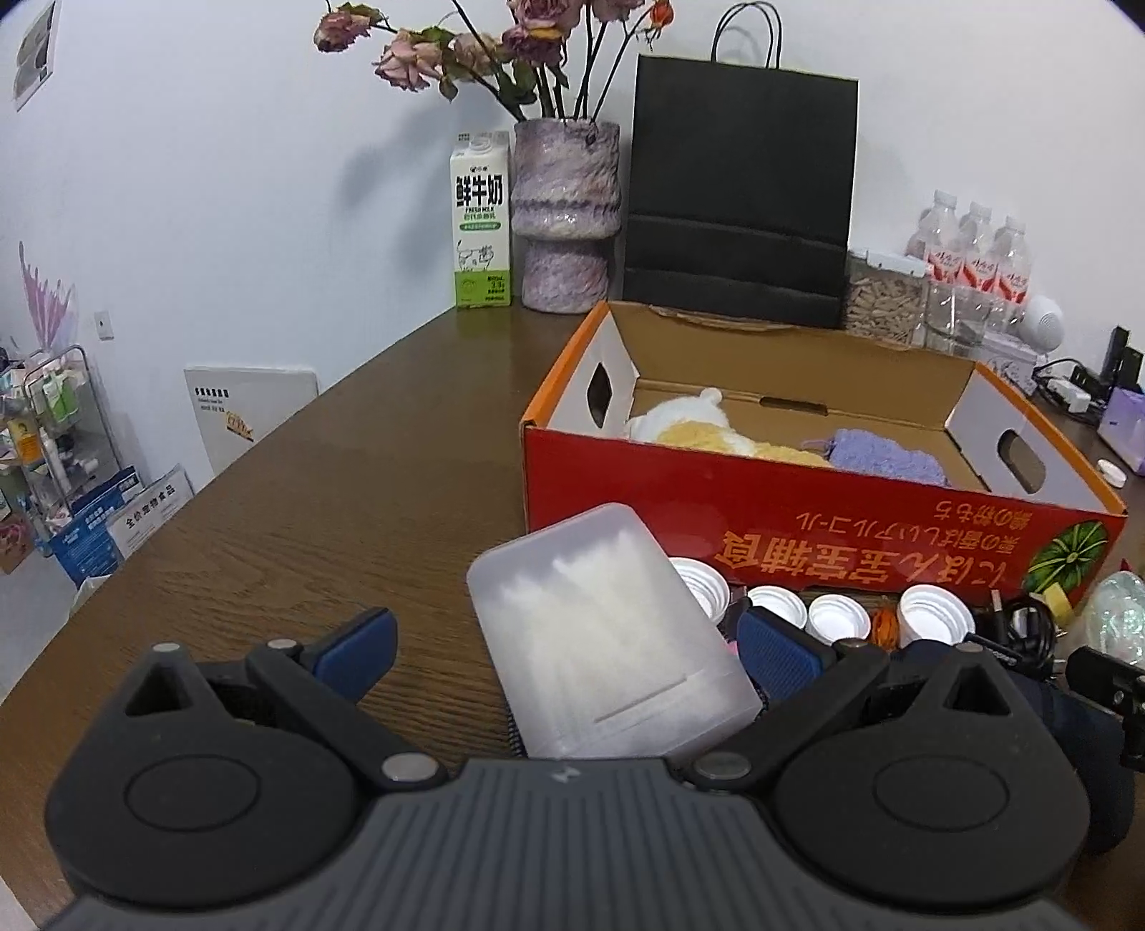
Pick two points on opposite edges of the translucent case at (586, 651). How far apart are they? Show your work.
Physical size ≈ 6.3 cm
Endpoints: (501, 685), (700, 606)
Size in pixels = √((700 - 501)² + (685 - 606)²) = 214 px
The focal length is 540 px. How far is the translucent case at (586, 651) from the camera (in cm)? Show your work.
Distance = focal length · physical size / size in pixels = 540 · 6.3 / 214 = 15.9 cm
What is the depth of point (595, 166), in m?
0.540
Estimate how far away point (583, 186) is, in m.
0.548
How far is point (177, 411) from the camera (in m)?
1.088
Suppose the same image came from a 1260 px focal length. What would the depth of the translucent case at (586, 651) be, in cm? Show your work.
Distance = focal length · physical size / size in pixels = 1260 · 6.3 / 214 = 37.1 cm
